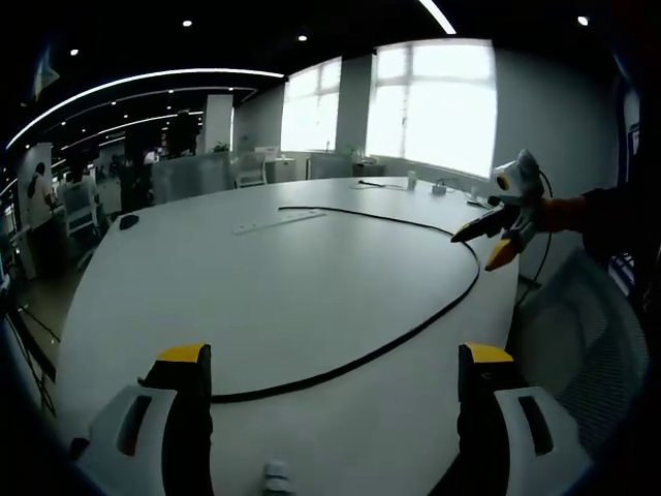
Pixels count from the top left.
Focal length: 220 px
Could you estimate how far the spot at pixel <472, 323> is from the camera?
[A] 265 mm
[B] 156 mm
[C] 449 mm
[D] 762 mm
A
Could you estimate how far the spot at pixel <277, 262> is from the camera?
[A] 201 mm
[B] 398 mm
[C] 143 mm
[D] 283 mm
B
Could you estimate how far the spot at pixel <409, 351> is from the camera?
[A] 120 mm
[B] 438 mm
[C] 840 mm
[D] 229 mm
D
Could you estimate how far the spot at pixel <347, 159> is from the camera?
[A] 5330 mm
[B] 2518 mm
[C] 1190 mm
B
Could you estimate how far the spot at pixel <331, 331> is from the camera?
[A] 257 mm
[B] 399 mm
A
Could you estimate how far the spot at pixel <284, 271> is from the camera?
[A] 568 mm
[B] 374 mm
B
